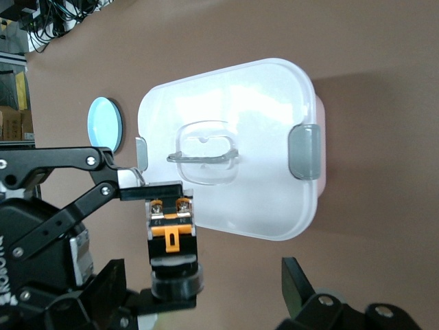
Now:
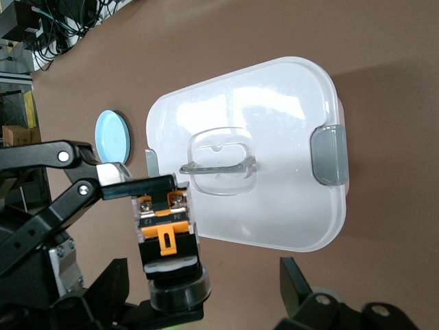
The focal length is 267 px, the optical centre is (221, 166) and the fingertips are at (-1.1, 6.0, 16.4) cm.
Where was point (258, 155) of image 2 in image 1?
[241, 148]
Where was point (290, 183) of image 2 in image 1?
[268, 176]
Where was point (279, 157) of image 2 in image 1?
[260, 151]
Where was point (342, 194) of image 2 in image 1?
[314, 188]
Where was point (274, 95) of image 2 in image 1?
[258, 93]
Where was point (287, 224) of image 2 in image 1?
[263, 214]
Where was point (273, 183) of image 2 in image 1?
[253, 176]
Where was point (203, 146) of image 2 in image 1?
[191, 137]
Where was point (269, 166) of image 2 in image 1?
[251, 159]
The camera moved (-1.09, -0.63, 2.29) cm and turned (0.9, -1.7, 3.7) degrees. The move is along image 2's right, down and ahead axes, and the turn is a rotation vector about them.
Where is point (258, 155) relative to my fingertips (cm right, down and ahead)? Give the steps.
Match in image 1: (241, 148)
Lens distortion: small
With the camera's turn undone = (241, 148) rotated by (-0.9, 1.7, -3.7) degrees = (248, 151)
Shift in x = 248 - 258 = -10 px
Pixels from centre = 248 - 221 = 27 px
Depth = (focal length * move right - pixels from centre * move ahead) / shift = (267 * (-1.09) - 27 * 2.29) / (-10) = (-291.03 - 61.83) / (-10) = -352.86 / (-10) = 35.3 cm
Right of the camera = (x - centre x) * depth / focal length = (258 - 221) * 35.3 / 267 = 4.9 cm
Down from the camera = (y - centre y) * depth / focal length = (155 - 166) * 35.3 / 267 = -1.5 cm
From the fingertips = (right, down, depth) - fingertips = (4.9, -1.5, 35.3) - (-1.1, 6.0, 16.4) = (6.0, -7.5, 18.9) cm
Between the fingers? no
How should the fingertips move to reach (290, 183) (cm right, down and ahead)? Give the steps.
Match in image 1: (268, 176)
Lens distortion: small
With the camera's turn undone = (268, 176) rotated by (-0.9, 1.7, -3.7) degrees = (277, 177)
Shift in x = 277 - 290 = -13 px
Pixels from centre = 277 - 221 = 56 px
Depth = (focal length * move right - pixels from centre * move ahead) / shift = (267 * (-1.09) - 56 * 2.29) / (-13) = (-291.03 - 128.24) / (-13) = -419.27 / (-13) = 32.3 cm
Right of the camera ≈ 8.4 cm
Down from the camera ≈ 2.2 cm
From the fingertips = (right, down, depth) - fingertips = (8.4, 2.2, 32.3) - (-1.1, 6.0, 16.4) = (9.5, -3.8, 15.9) cm
Between the fingers? no
